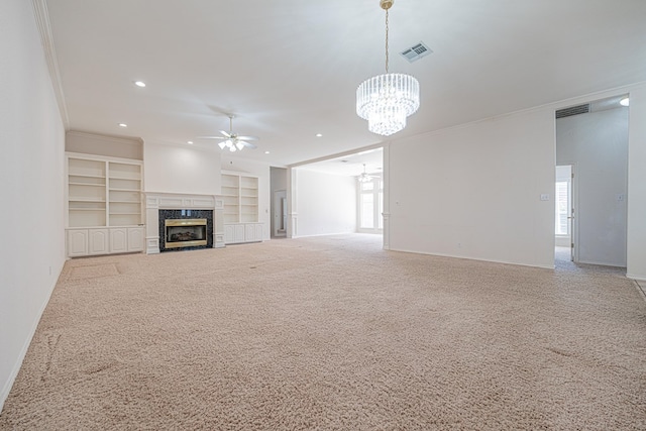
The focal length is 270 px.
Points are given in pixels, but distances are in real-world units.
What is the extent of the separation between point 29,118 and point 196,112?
3.05 meters

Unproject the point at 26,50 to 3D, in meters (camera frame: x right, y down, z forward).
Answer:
(-2.40, -1.33, 2.18)

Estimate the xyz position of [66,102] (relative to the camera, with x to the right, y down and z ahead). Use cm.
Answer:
(-448, -197, 469)

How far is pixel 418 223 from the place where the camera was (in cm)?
679

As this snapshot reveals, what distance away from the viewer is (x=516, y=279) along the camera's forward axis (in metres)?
4.09

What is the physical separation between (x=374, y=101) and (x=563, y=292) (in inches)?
133

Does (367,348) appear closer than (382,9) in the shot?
Yes

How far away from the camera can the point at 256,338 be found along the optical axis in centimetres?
214

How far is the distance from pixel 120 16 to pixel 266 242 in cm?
715

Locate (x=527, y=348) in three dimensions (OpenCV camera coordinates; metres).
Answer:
(1.51, 0.99, 1.99)

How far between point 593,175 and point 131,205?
35.5 ft

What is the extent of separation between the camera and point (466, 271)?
15.3 ft

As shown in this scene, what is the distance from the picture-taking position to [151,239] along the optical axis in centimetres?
694

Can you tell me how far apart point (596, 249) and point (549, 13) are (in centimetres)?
517

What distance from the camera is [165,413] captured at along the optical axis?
1.33 metres

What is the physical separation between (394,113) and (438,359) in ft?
7.53

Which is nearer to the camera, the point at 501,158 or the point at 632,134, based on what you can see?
the point at 632,134

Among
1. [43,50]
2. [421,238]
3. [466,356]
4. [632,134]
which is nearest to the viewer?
[466,356]

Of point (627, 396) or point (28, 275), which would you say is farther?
point (28, 275)

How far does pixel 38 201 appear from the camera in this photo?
271 centimetres

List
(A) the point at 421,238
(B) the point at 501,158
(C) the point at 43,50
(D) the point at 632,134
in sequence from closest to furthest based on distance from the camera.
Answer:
1. (C) the point at 43,50
2. (D) the point at 632,134
3. (B) the point at 501,158
4. (A) the point at 421,238

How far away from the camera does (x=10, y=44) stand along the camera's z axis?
1.73 m

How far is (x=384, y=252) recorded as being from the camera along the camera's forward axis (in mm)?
6871
